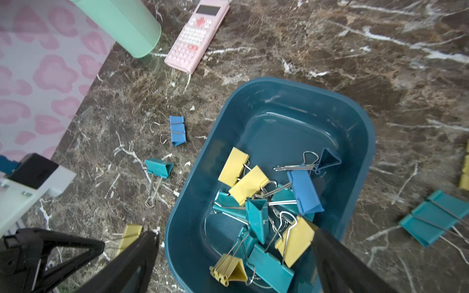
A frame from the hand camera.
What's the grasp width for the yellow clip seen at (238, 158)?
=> About 2.6 centimeters
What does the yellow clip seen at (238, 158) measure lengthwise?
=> About 4.9 centimeters
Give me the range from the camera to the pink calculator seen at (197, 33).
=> About 34.3 centimeters
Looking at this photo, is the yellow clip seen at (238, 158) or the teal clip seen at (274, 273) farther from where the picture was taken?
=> The yellow clip
